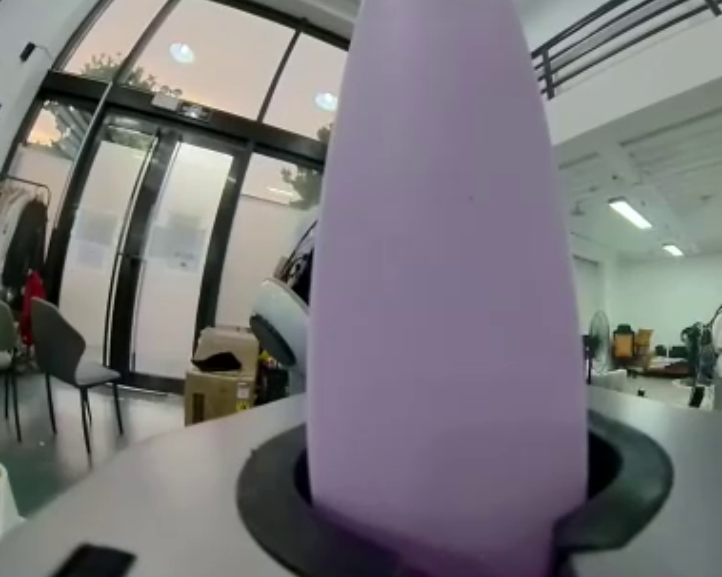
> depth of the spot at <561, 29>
1.76 m
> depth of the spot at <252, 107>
2.92 m
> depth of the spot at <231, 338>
2.54 m
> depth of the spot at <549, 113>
1.71 m
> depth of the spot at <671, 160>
1.53 m
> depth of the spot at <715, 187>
1.53 m
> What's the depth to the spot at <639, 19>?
0.90 m
